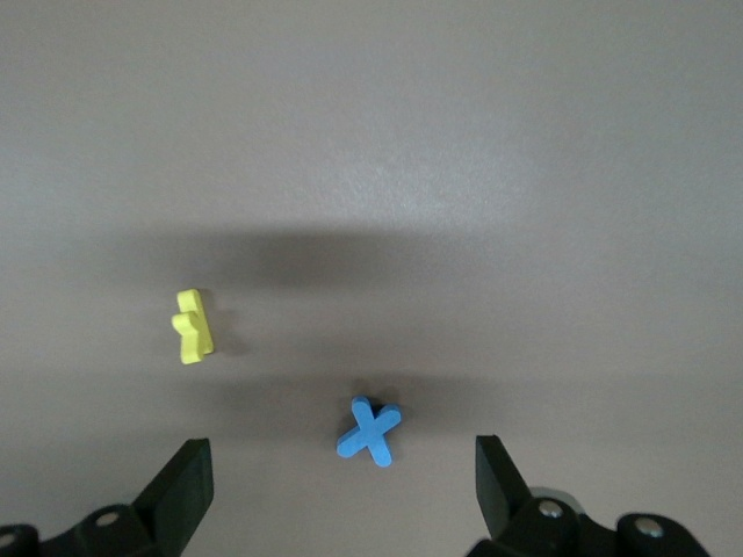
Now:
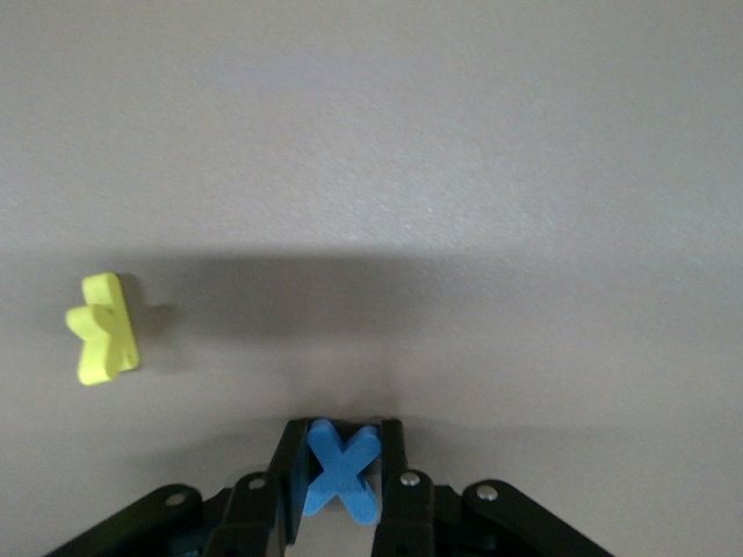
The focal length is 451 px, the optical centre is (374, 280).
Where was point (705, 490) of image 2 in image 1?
[603, 432]
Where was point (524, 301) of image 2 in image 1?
[476, 304]
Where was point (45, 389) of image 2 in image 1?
[153, 365]
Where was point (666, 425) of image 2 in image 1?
[577, 389]
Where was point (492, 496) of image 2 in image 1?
on the gripper
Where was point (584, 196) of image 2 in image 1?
[519, 231]
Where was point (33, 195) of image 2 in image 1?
[140, 237]
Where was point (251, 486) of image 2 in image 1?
on the gripper
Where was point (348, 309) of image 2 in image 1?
[354, 311]
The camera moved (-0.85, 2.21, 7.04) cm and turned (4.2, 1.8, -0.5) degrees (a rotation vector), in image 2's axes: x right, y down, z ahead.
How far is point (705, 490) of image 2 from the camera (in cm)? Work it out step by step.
In image 1: (603, 432)
Lens distortion: small
With the camera's turn undone = (603, 432) rotated by (-4.2, -1.8, 0.5) degrees = (590, 469)
Disparity in x = 590 - 705 = -115 px
Pixels from centre = 590 - 374 = 216 px
Depth = (focal length * move right - pixels from centre * move ahead) / disparity = (451 * (-0.85) - 216 * 7.04) / (-115) = (-383.35 - 1520.64) / (-115) = -1903.99 / (-115) = 16.6 cm
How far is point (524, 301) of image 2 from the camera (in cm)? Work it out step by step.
In image 1: (476, 304)
Lens distortion: small
With the camera's turn undone = (476, 304) rotated by (-4.2, -1.8, 0.5) degrees = (461, 338)
Disparity in x = 461 - 524 = -63 px
Pixels from centre = 461 - 374 = 87 px
Depth = (focal length * move right - pixels from centre * move ahead) / disparity = (451 * (-0.85) - 87 * 7.04) / (-63) = (-383.35 - 612.48) / (-63) = -995.83 / (-63) = 15.8 cm
